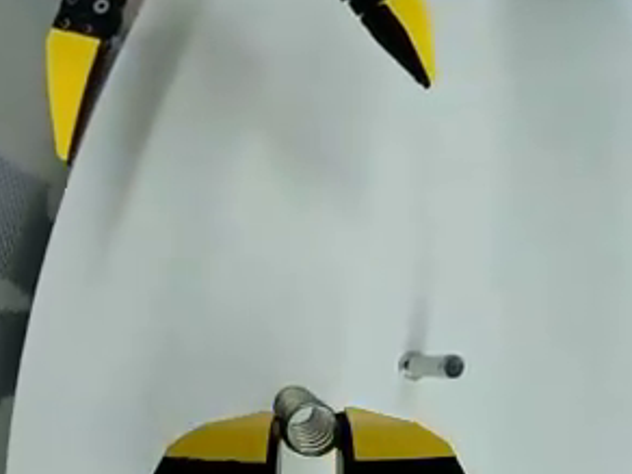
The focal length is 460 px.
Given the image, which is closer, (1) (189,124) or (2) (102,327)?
(2) (102,327)

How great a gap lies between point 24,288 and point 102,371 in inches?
3.38

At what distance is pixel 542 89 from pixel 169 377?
0.340 metres

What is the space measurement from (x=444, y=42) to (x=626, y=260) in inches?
8.74

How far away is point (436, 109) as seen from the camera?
0.303 m

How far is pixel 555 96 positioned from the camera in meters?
0.328

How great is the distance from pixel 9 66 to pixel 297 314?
229 millimetres

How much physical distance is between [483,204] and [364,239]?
0.285 feet

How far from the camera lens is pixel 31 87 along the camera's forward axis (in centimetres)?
23.8

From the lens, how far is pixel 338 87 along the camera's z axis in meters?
0.296

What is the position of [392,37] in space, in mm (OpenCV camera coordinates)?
(35, -88, 189)

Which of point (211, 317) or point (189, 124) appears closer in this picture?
point (211, 317)

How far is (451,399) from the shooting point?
25.1 centimetres

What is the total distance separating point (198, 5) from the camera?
301 millimetres

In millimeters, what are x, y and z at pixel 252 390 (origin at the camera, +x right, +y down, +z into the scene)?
(-34, 83, 237)

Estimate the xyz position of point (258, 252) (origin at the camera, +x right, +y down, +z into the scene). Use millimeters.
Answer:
(-32, 9, 258)

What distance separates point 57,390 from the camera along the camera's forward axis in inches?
8.61

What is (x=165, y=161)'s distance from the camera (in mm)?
264

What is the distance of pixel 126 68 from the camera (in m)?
0.278

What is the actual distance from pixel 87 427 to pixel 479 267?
0.823ft
